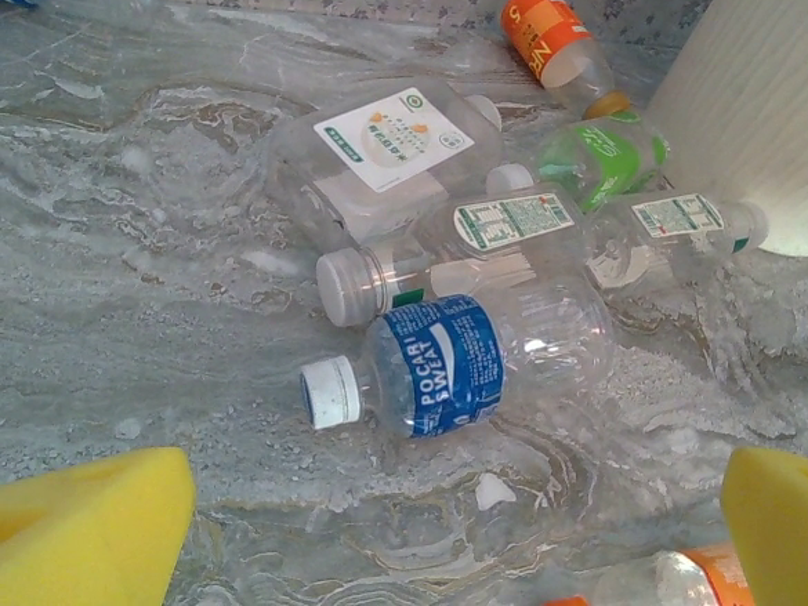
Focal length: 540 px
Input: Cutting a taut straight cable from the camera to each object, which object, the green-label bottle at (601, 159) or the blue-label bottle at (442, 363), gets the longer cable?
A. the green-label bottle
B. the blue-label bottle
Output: A. the green-label bottle
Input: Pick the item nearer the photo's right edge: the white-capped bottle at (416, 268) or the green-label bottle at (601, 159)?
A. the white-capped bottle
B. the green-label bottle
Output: B. the green-label bottle
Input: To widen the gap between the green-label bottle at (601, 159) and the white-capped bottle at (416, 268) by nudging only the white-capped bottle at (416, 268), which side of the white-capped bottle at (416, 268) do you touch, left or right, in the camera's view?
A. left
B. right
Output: B. right
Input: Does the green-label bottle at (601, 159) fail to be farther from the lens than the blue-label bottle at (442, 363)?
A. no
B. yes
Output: A. no
